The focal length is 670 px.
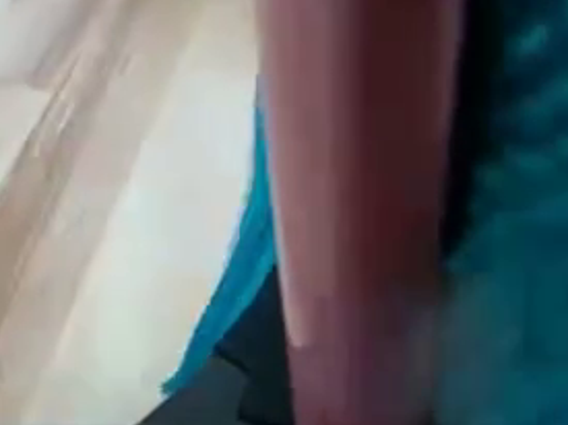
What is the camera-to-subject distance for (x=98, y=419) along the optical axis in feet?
0.65

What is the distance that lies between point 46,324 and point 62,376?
0.76 inches

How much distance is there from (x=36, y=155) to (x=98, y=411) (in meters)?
0.11

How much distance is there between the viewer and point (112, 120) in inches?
11.12

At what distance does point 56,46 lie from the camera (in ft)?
1.00

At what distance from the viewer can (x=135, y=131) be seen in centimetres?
28.2

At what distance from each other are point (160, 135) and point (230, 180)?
3.7 centimetres

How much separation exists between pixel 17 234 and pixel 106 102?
80mm

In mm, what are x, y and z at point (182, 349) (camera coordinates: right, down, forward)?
(-33, 45, 221)

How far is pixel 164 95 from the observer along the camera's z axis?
30.0 cm

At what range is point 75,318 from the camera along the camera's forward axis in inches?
8.60

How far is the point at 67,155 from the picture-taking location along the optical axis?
0.26 m

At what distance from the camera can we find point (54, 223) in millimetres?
241

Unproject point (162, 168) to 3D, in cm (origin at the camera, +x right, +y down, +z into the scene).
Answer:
(-4.9, -1.8, 27.1)

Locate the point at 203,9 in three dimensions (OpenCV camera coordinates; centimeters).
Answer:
(-4.3, -10.9, 35.3)

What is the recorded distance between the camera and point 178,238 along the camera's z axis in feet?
0.82

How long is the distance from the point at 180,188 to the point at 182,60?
8.3 centimetres
